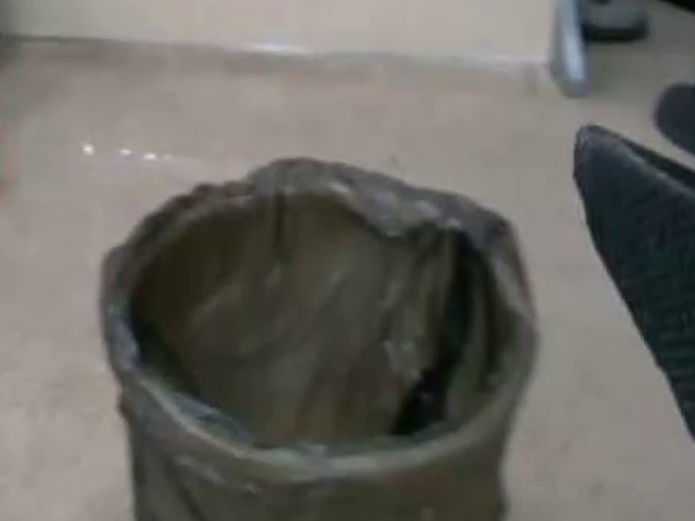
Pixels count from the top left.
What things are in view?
A trash can with a plastic liner, a shiny beige floor, a pale wall or panel, a dark textured object and some partly visible dark items.
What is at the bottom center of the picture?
A lined trash can
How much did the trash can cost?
I can't tell the trash can's price from the photo.
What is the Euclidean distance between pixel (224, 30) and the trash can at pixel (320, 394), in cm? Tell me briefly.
Around 107 cm, point to point.
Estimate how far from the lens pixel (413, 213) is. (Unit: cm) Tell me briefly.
It's 53 cm away.
